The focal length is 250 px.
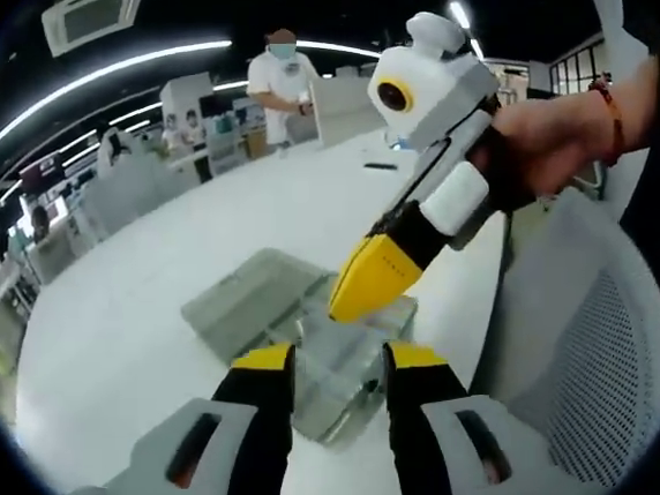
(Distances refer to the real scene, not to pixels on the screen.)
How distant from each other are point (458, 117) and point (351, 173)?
2.179 ft

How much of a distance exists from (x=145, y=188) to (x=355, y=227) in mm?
1114

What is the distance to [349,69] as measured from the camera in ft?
13.088

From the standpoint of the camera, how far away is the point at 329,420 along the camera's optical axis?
14.9 centimetres

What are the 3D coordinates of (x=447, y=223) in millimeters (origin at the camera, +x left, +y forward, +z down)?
(-51, 98, -10)

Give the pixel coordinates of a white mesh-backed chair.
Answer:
(600,351)

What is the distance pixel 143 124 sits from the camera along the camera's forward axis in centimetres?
306.5

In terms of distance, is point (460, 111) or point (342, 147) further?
point (342, 147)

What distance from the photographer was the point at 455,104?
104 millimetres

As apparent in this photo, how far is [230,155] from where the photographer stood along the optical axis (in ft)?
9.438

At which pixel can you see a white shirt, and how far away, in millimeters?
(280, 80), 1283 millimeters

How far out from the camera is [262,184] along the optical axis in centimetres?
83.0

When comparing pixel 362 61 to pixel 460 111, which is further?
pixel 362 61

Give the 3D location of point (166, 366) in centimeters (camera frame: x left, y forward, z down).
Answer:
(21.7, 24.3, 16.0)

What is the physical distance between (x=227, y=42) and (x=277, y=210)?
4510 millimetres

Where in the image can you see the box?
[300,334]

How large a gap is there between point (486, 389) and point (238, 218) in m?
0.614

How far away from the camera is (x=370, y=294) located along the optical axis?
113 mm

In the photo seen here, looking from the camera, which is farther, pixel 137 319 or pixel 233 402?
pixel 137 319

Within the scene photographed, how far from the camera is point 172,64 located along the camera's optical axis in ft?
9.174
